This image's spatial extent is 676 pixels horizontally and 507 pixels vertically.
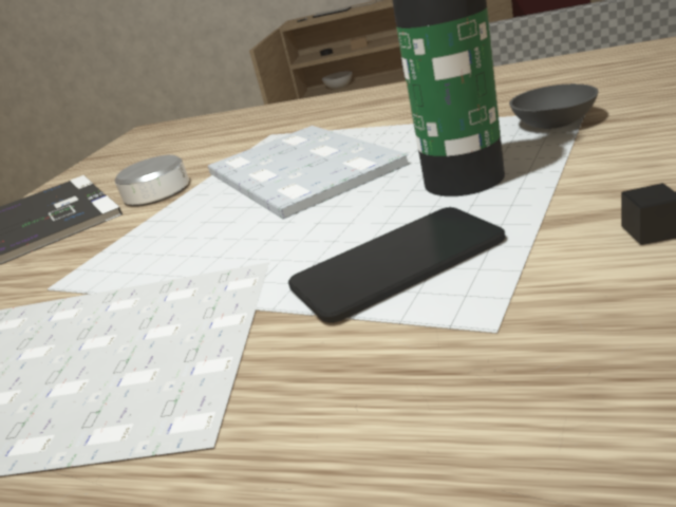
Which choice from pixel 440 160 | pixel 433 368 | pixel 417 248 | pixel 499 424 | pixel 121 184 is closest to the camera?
pixel 499 424

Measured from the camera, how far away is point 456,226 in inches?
19.03

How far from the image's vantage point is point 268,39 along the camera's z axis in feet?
7.261

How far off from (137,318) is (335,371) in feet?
0.639

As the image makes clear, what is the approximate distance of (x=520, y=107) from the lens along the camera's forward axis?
680 millimetres

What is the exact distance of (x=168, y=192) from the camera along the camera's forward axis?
730 millimetres

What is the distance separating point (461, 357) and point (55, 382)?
0.282 meters

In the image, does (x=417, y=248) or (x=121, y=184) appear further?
(x=121, y=184)

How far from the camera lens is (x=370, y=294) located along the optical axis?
424 mm

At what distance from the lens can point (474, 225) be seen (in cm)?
47.8

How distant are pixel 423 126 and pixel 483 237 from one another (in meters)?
0.131

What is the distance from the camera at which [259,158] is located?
75.0 centimetres

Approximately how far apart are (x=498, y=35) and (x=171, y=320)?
1.752m

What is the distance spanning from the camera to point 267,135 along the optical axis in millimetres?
886

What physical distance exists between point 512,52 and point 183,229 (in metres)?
1.613

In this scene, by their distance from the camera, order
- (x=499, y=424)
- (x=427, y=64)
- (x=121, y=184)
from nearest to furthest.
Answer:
(x=499, y=424) → (x=427, y=64) → (x=121, y=184)

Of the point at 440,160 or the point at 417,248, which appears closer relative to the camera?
the point at 417,248

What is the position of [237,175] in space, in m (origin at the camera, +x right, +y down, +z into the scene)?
(-0.117, -0.090, 0.711)

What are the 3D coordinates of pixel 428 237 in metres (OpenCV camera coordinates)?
(0.071, -0.013, 0.478)

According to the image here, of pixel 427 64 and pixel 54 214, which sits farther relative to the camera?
pixel 54 214

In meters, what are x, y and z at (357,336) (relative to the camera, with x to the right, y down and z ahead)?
(0.013, 0.054, 0.400)

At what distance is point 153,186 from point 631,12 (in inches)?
65.30

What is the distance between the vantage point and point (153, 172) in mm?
721
